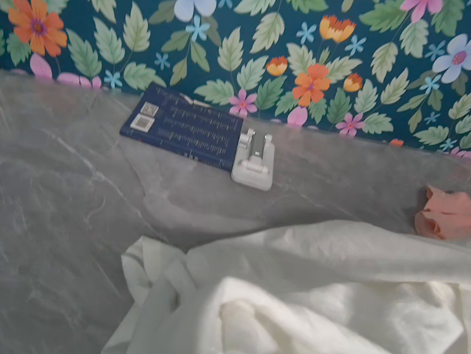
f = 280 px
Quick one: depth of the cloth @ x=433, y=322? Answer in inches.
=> 6.7 in.
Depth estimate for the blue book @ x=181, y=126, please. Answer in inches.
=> About 18.5 in from the camera.
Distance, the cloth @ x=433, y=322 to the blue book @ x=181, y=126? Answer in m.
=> They're about 0.397 m apart.
